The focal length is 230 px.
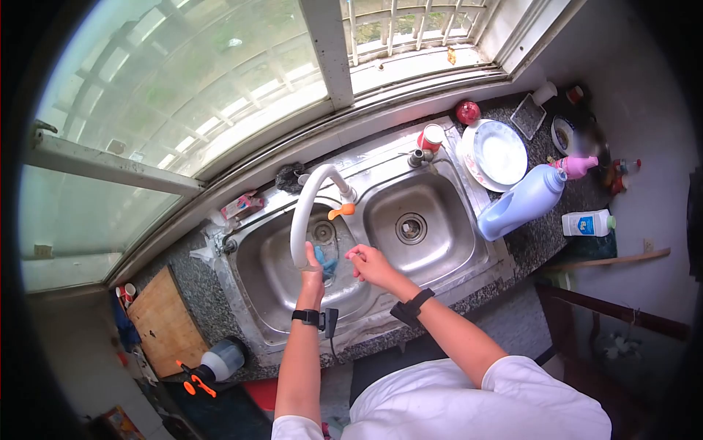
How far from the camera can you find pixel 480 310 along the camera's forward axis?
4.342 feet

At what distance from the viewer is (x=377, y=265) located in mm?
466

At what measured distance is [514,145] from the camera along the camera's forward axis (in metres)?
0.55

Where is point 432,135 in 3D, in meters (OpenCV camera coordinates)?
(0.176, -0.227, 0.519)

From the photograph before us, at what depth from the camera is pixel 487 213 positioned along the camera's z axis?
531 millimetres

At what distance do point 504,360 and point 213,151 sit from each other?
0.88m

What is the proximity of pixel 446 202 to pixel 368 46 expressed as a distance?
0.56 metres

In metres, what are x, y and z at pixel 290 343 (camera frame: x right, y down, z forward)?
(-0.145, 0.234, 0.388)

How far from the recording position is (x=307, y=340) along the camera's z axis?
400 millimetres

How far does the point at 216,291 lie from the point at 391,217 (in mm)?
655

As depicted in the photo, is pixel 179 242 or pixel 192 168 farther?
pixel 179 242

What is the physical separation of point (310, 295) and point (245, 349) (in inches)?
16.16

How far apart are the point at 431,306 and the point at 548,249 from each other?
539 millimetres

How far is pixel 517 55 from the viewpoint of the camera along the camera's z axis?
40.0cm

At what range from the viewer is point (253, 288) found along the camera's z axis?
66.6 cm

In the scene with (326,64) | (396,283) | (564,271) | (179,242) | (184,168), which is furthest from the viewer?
(564,271)

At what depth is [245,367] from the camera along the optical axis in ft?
2.00

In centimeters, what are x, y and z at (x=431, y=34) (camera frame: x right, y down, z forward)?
(22.9, -63.5, 52.4)

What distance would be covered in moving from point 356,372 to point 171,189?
2.508ft

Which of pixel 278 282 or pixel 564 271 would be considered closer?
pixel 278 282

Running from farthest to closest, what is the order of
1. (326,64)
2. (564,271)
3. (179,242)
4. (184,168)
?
(564,271) > (179,242) > (184,168) > (326,64)

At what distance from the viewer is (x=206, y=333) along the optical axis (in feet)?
2.00

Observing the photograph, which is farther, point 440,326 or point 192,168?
point 192,168
